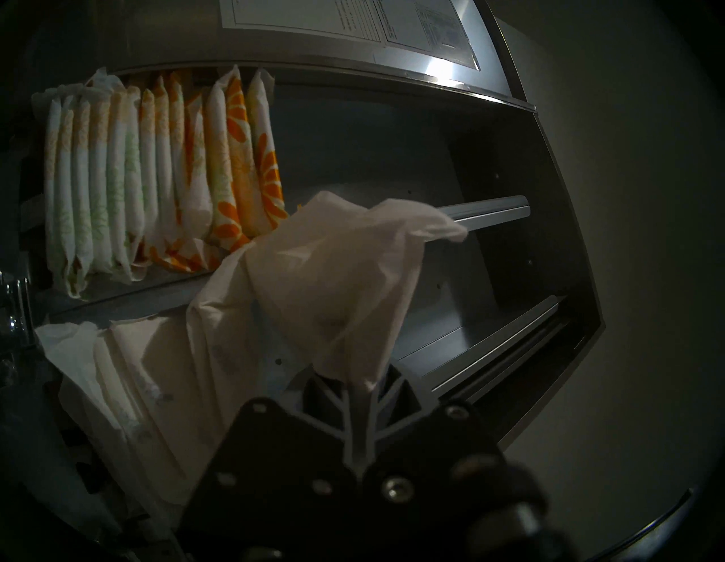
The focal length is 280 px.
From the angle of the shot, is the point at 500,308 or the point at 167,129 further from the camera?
the point at 500,308

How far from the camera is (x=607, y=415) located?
0.384 meters

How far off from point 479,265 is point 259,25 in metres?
0.342

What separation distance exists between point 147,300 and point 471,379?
22.4cm

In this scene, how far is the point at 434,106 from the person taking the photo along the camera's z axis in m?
0.238

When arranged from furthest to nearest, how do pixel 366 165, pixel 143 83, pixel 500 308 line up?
pixel 500 308 > pixel 366 165 > pixel 143 83

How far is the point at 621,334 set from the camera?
0.471 meters

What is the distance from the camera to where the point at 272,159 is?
0.447 feet

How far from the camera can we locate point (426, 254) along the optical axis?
0.317 meters

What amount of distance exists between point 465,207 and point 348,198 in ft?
0.377

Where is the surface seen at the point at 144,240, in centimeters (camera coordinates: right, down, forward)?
(-9.4, -1.7, 11.1)

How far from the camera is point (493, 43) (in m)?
0.303

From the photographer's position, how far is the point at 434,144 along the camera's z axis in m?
0.354

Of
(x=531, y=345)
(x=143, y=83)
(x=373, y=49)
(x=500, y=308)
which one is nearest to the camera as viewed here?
(x=143, y=83)

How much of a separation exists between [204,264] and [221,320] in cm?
3.3

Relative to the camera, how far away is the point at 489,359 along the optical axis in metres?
0.222

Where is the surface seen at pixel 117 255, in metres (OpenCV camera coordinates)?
(-0.102, -0.010, 0.104)

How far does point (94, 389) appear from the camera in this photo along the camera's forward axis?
9.1cm

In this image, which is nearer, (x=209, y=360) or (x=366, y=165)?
(x=209, y=360)

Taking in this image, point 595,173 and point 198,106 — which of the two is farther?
point 595,173

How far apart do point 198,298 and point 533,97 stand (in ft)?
2.156

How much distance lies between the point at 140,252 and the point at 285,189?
162 millimetres

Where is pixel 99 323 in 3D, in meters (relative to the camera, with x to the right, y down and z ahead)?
(-0.116, 0.020, 0.105)
